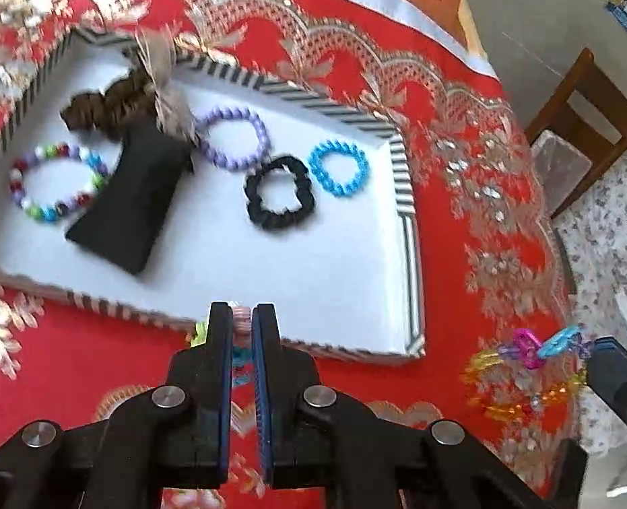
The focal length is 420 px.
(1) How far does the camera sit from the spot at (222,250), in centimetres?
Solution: 30.0 centimetres.
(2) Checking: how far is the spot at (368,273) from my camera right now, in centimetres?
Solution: 35.6 centimetres.
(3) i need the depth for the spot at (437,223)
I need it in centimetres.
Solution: 42.9 centimetres.
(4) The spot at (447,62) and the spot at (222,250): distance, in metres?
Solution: 0.437 metres.
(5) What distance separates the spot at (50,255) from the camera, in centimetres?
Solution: 23.6 centimetres.
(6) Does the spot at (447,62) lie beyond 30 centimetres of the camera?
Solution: Yep.
